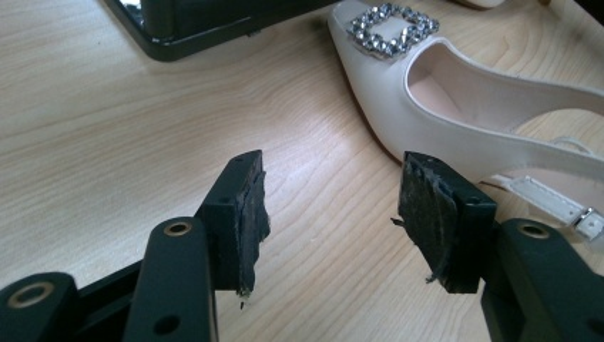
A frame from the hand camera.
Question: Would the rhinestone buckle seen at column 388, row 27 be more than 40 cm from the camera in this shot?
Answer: nope

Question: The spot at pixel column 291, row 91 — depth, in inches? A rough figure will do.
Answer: 8

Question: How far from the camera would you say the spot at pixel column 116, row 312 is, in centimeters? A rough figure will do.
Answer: 6

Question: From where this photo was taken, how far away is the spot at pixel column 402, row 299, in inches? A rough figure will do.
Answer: 6

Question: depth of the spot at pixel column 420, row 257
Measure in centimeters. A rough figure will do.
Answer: 18

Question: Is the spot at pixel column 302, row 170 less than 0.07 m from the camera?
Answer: nope

